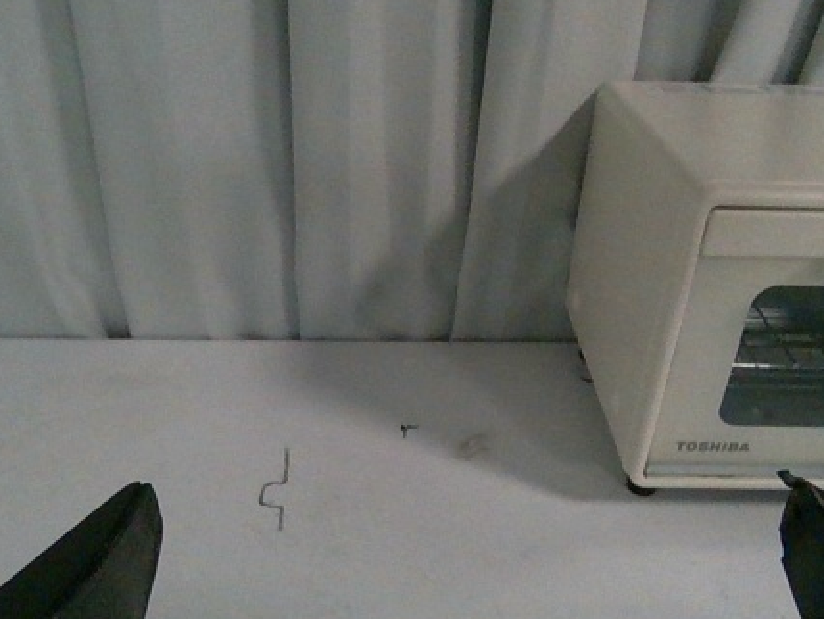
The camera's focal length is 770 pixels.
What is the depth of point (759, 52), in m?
0.476
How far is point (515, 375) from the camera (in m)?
0.570
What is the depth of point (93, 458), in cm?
48.5
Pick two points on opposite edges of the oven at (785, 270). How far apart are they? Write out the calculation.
Real size ~ 23.4 cm
Endpoints: (783, 467), (788, 86)
Size in pixels = sqrt((788 - 783)**2 + (467 - 86)**2) = 381 px
